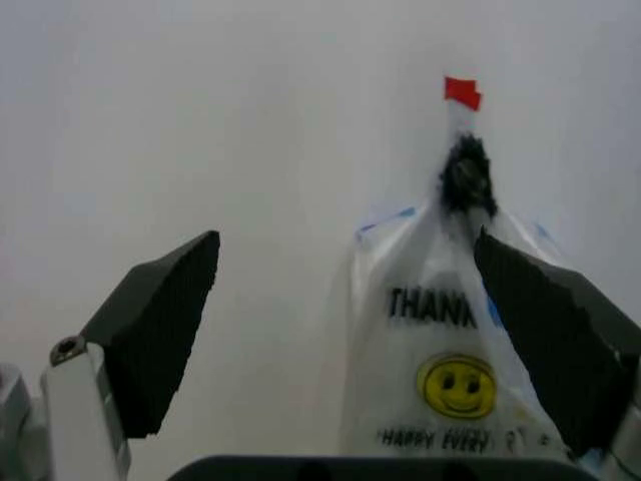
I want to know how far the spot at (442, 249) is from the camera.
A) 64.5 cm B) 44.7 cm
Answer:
B
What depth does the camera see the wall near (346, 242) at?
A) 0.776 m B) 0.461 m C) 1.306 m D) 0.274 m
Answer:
B
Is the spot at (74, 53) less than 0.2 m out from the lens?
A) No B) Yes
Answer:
A
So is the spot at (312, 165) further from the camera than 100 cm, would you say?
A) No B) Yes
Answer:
A
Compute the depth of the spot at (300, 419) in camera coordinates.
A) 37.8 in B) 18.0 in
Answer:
B
